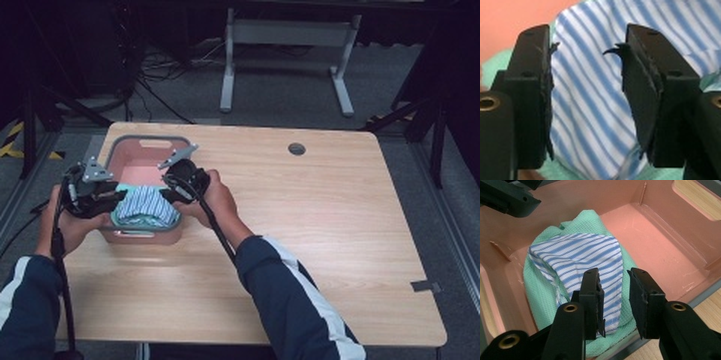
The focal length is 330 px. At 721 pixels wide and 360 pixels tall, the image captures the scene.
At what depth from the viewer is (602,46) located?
0.646ft

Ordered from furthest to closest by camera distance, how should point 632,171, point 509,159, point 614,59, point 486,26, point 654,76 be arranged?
point 486,26 → point 614,59 → point 632,171 → point 654,76 → point 509,159

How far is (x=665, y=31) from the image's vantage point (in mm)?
201

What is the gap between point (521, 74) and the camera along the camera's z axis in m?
0.079

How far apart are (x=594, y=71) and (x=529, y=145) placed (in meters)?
0.112

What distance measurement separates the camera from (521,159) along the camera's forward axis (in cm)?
8.3

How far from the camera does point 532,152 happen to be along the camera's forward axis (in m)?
0.083

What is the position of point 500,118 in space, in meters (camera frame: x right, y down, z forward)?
(-0.021, 0.006, 0.068)

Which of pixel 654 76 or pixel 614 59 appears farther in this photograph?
pixel 614 59

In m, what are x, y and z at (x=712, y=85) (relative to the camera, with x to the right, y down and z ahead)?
(0.061, -0.003, 0.189)

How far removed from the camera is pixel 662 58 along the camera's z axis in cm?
9.1

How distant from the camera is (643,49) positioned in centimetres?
9.7

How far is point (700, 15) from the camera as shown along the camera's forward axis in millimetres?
199

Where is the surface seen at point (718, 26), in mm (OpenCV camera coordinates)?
(67, -37, 195)

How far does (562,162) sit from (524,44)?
0.101 m

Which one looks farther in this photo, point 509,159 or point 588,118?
point 588,118

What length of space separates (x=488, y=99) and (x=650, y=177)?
133 mm

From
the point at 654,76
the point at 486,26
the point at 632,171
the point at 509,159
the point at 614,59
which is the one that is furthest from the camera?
the point at 486,26

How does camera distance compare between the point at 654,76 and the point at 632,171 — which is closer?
the point at 654,76

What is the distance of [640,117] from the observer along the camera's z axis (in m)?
0.100

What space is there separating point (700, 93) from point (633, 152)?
0.094 metres
